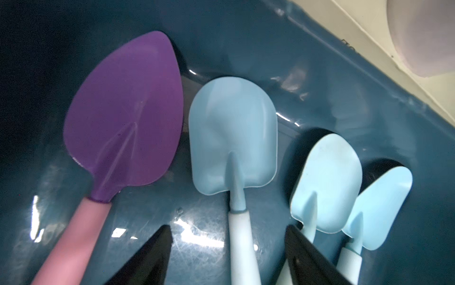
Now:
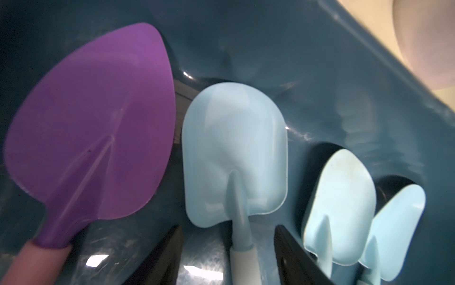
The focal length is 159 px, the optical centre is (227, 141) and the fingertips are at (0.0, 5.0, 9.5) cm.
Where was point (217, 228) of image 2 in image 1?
[219, 197]
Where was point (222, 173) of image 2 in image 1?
[222, 153]
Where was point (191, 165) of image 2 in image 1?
[196, 146]
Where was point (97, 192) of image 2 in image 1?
[127, 165]
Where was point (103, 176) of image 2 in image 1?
[130, 154]
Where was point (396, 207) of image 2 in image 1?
[382, 186]
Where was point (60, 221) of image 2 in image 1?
[103, 185]
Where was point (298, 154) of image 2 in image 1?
[291, 138]
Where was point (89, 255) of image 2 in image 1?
[123, 211]
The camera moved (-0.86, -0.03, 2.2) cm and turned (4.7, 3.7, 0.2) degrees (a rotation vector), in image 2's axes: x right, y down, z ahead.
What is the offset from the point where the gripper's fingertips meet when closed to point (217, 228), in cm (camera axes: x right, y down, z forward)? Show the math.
Same point in image 1: (219, 197)
Lens distortion: small
Without the rotation = (219, 197) rotated by (-4.7, -3.7, -0.2) degrees = (208, 213)
Parallax in y = 213 - 228 = -15 px
Pixels from centre = 213 - 141 = 72 px
Depth = (focal length * move down - pixels from centre * move ahead) / parallax = (159 * (-0.03) - 72 * 2.2) / (-15) = (-4.77 - 158.4) / (-15) = -163.17 / (-15) = 10.9 cm
Right of the camera: about -0.7 cm
Down from the camera: about 5.6 cm
Offset = (right, down, depth) - fingertips = (-0.7, 5.6, 10.9) - (0.0, 5.0, 9.5) = (-0.7, 0.6, 1.4) cm
If I closed now, would that point be between the fingertips? maybe
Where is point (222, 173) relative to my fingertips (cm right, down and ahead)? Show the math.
Same point in image 1: (222, 153)
Lens distortion: small
Without the rotation = (222, 153) rotated by (-4.7, -3.7, -0.2) degrees = (212, 166)
Parallax in x = 212 - 222 = -10 px
Pixels from centre = 212 - 227 = -15 px
Depth = (focal length * move right - pixels from centre * move ahead) / parallax = (159 * (-0.86) - (-15) * 2.2) / (-10) = (-136.74 - (-33)) / (-10) = -103.74 / (-10) = 10.4 cm
Right of the camera: about -0.3 cm
Down from the camera: about 1.9 cm
Offset = (right, down, depth) - fingertips = (-0.3, 1.9, 10.4) - (0.0, 5.0, 9.5) = (-0.3, -3.1, 0.9) cm
If I closed now, would that point be between the fingertips? no
